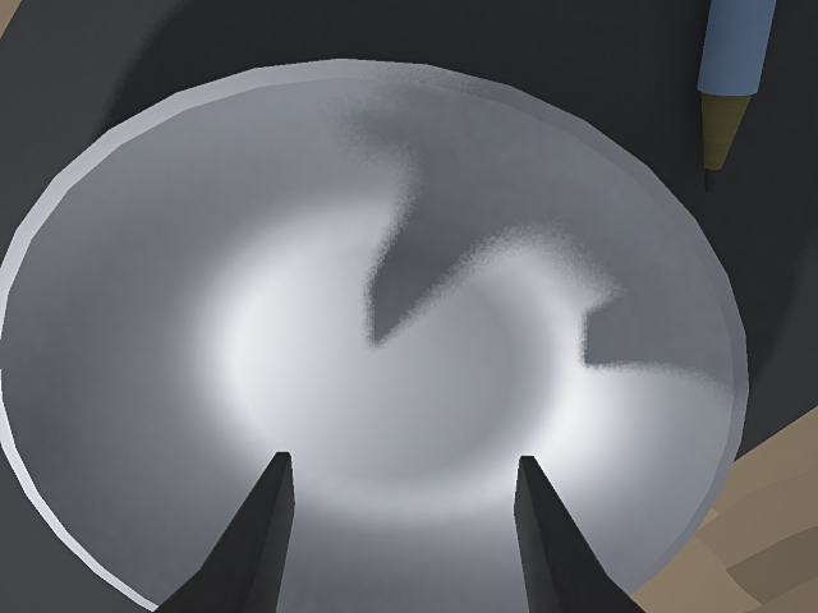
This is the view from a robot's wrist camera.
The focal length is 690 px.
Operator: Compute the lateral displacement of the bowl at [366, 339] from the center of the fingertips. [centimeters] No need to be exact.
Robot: left 1
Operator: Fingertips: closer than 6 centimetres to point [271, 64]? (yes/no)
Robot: No
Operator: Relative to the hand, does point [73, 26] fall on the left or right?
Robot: left
